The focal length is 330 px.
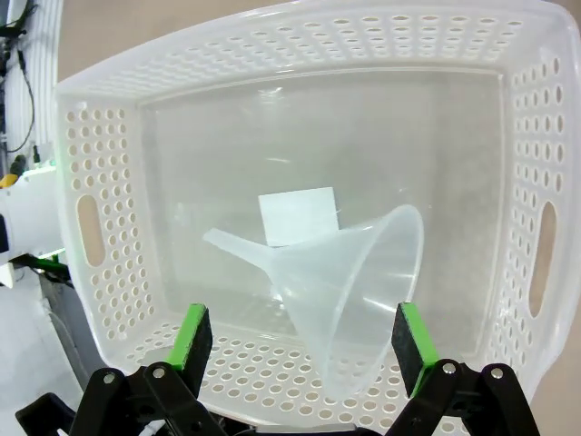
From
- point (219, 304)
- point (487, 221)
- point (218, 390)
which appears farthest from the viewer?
point (219, 304)

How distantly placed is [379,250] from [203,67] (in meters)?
0.148

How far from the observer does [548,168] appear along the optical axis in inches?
4.44

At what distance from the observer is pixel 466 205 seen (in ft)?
0.584

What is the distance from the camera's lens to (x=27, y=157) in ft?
1.809

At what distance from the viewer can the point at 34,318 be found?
1.927 metres

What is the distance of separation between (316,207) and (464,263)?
0.334ft

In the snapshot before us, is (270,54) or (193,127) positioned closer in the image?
(270,54)

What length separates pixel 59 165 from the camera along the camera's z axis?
18.2 cm

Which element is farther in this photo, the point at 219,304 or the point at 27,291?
the point at 27,291

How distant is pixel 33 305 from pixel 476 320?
278.7 cm

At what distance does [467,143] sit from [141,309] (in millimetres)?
274

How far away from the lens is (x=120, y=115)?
0.738ft

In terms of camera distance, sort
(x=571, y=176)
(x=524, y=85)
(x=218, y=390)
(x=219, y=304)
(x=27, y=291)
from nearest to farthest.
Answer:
(x=571, y=176) < (x=524, y=85) < (x=218, y=390) < (x=219, y=304) < (x=27, y=291)

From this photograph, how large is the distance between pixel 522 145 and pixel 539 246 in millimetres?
57

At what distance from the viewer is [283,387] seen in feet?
0.643

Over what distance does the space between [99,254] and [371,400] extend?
0.215m

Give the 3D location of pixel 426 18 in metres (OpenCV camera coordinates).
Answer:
(0.054, -0.082, 0.106)

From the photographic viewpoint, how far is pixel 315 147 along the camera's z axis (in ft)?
0.661

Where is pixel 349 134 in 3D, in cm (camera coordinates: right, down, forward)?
(3.5, -5.3, 19.2)

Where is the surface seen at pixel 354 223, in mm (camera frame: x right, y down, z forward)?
(39, 0, 205)

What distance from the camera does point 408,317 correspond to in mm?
128

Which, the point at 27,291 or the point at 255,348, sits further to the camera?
the point at 27,291
